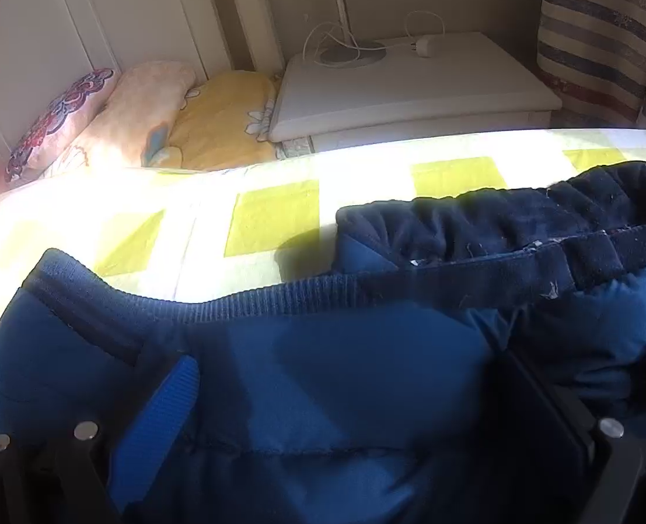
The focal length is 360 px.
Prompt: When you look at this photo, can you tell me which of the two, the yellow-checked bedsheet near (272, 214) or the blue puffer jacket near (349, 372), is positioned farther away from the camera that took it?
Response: The yellow-checked bedsheet

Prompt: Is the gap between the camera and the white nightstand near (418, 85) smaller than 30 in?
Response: Yes

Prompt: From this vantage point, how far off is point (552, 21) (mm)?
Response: 459 mm

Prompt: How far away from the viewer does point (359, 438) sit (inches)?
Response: 3.5 in

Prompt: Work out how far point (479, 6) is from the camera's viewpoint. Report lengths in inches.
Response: 26.0 in

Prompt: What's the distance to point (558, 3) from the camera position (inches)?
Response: 16.7 in

